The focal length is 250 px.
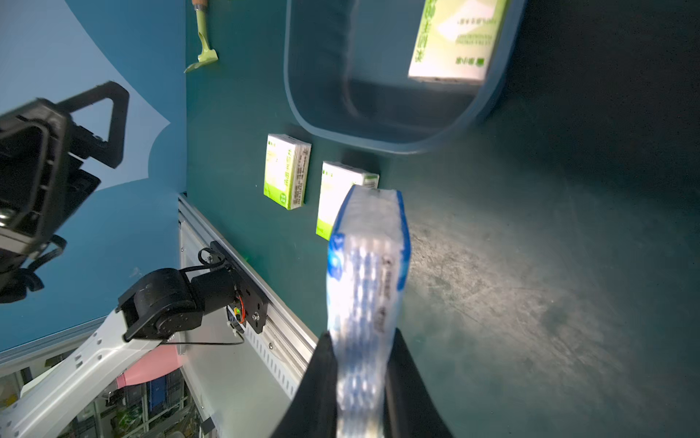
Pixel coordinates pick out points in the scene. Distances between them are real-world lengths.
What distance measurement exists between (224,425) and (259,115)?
2.214ft

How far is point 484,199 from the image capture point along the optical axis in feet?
0.589

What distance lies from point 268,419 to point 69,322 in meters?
0.541

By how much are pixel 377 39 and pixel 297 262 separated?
25.5 cm

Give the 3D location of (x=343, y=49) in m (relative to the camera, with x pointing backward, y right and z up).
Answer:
(-0.229, -0.005, 0.138)

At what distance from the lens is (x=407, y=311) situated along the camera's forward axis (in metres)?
0.232

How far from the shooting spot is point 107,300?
61.0 cm

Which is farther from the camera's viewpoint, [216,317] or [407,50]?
[216,317]

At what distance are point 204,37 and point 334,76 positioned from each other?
0.323 m

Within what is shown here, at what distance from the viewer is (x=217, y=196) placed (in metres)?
0.466

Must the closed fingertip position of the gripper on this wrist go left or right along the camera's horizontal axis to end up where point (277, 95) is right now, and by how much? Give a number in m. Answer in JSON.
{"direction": "left", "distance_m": 0.093}

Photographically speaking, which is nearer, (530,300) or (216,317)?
(530,300)

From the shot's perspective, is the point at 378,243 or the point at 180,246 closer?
the point at 378,243

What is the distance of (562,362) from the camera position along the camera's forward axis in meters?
0.162

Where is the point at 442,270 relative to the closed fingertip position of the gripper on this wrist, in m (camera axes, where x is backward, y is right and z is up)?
(-0.111, 0.077, 0.002)

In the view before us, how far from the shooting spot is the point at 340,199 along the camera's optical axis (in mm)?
233

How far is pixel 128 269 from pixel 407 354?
792 mm

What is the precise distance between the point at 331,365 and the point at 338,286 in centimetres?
2.2

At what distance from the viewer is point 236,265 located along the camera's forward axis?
443 mm

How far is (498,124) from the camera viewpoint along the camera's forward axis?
169mm

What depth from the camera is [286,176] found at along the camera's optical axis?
0.281 meters

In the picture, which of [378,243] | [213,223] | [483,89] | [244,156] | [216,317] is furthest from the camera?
[216,317]

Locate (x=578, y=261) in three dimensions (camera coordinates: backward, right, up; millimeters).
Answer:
(-151, 141, -31)

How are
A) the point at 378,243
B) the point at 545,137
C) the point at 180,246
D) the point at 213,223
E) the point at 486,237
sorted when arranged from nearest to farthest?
the point at 378,243
the point at 545,137
the point at 486,237
the point at 213,223
the point at 180,246

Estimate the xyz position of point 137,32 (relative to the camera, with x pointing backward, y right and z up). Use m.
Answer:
(-0.443, -0.385, 0.296)

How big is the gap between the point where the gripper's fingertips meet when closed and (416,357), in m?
0.170

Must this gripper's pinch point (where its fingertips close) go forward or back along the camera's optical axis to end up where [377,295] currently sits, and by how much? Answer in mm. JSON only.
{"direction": "back", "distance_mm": 25}
